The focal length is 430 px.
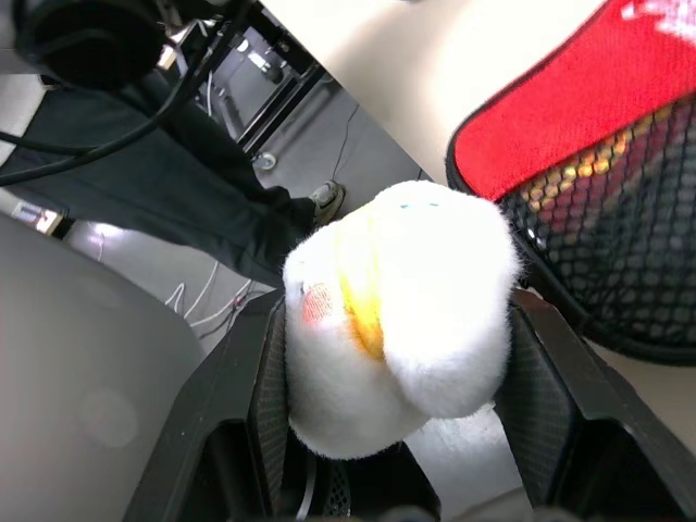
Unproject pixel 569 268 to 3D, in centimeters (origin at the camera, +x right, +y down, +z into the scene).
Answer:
(6.3, 0.2, 11.9)

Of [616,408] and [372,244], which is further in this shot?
[372,244]

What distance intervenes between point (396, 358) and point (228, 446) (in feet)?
0.100

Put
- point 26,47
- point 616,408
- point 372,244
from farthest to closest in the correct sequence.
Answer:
point 26,47, point 372,244, point 616,408

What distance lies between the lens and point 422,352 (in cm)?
7.2

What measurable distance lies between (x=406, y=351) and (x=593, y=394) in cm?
2.9

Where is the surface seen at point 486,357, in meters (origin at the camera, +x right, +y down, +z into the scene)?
(0.025, 0.017, 0.074)

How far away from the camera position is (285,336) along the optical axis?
86 millimetres

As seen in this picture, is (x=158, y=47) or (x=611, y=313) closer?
(x=611, y=313)

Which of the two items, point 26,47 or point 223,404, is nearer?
point 223,404

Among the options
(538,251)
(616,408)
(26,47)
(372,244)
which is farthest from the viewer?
(26,47)

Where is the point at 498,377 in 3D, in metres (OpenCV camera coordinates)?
(0.028, 0.021, 0.077)

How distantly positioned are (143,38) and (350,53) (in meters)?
0.135

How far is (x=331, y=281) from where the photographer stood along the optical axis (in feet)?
0.277

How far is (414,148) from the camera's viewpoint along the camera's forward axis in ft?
0.743

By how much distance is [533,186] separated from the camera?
5.38 inches

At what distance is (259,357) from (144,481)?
0.023m

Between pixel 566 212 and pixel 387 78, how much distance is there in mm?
164

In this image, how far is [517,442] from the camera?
7.7 centimetres

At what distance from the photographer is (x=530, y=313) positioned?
0.252ft

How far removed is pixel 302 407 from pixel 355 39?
0.268 meters

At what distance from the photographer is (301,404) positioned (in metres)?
0.085

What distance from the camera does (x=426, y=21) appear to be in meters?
0.251
